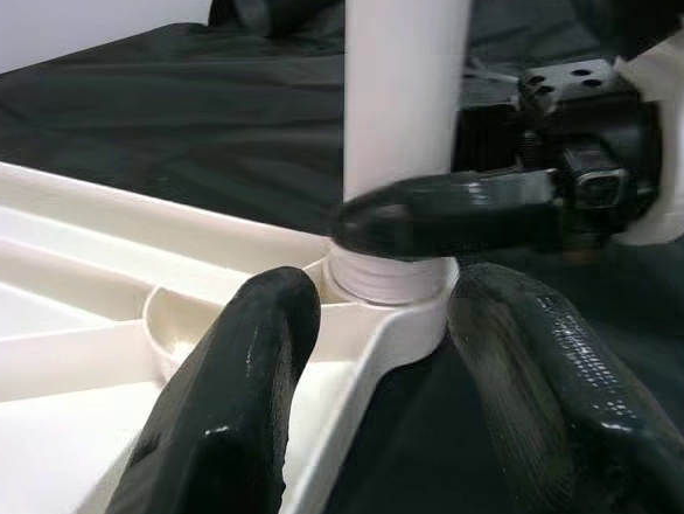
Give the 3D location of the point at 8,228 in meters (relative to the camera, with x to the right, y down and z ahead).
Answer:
(-0.150, -0.013, 0.213)

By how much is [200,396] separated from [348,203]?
0.093 m

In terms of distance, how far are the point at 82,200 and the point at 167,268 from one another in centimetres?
5.3

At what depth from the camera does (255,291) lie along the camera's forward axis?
82 millimetres

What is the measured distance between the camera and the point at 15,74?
0.397 m

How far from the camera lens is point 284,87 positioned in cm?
37.4

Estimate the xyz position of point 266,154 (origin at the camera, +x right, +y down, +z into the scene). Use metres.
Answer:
(-0.046, -0.062, 0.290)

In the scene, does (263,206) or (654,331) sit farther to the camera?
(263,206)

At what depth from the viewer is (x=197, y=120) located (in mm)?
327

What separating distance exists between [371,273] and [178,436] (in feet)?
0.323

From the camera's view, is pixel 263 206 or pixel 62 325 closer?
pixel 62 325

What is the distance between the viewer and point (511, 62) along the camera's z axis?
0.445 metres

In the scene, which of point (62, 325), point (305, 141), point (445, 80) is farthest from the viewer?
point (305, 141)

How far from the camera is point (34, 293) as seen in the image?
181mm

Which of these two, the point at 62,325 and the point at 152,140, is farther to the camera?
the point at 152,140

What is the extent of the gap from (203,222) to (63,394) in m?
0.078

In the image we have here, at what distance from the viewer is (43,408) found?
14.9cm

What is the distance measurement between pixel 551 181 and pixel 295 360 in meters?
0.096

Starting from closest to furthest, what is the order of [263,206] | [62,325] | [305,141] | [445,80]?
1. [445,80]
2. [62,325]
3. [263,206]
4. [305,141]

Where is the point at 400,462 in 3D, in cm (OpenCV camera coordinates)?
(1.8, 6.4, 14.7)

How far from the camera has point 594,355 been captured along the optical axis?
0.204ft

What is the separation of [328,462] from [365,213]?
2.74 inches

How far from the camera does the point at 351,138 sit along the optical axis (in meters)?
0.143
